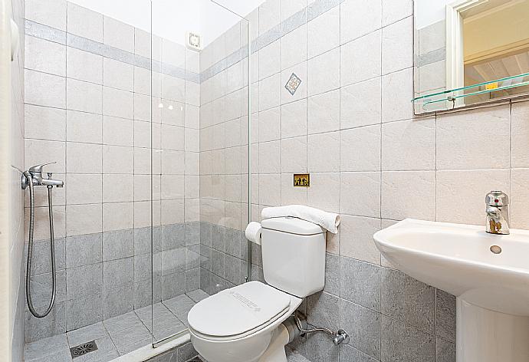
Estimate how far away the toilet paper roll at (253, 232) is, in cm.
172.7
